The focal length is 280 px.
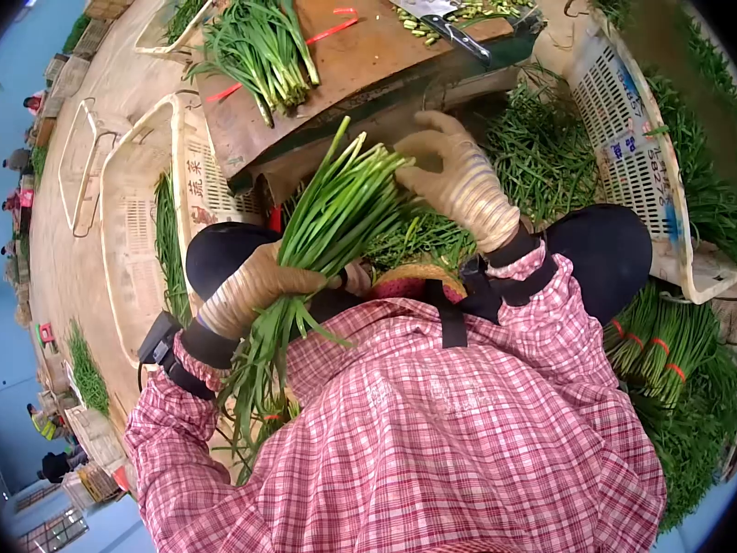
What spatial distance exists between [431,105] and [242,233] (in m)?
0.446

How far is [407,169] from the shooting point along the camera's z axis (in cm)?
27.1

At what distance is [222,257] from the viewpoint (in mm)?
372

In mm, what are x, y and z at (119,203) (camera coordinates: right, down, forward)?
(-808, -243, 629)

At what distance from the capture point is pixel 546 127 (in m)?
0.567

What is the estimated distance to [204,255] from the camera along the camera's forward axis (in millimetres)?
362

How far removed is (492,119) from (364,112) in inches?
14.23

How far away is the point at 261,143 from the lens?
1.265 ft

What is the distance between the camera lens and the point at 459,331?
0.335m

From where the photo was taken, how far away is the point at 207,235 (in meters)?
0.358

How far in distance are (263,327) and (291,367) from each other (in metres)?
0.137

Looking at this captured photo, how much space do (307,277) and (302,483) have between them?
8.01 inches

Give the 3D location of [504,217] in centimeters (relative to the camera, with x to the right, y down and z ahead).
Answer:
(12.5, -5.4, 23.3)

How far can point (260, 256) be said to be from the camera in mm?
299

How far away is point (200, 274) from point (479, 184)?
381mm

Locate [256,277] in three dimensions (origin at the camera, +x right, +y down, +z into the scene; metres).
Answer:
(-0.117, 0.001, 0.278)

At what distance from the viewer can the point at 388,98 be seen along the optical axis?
0.447 m

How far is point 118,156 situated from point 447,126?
0.928m
